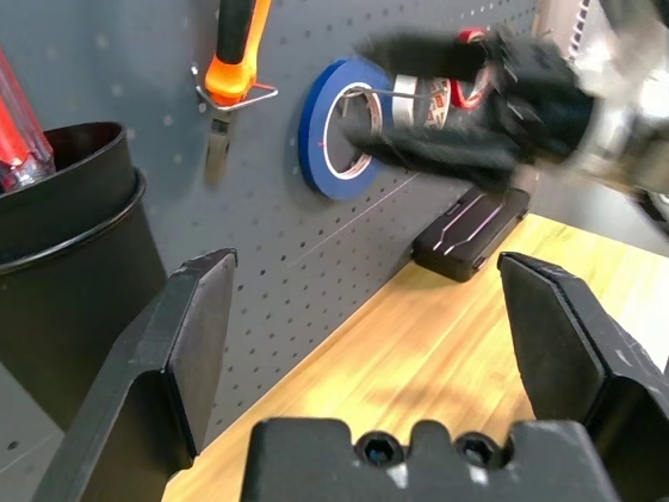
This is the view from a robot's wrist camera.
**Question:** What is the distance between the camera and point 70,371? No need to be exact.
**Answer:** Close to 169 millimeters.

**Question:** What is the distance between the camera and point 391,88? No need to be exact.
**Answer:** Close to 414 millimeters.

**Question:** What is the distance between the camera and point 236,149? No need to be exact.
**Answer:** Close to 319 millimeters.

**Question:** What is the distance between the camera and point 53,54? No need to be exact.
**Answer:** Close to 215 millimeters.

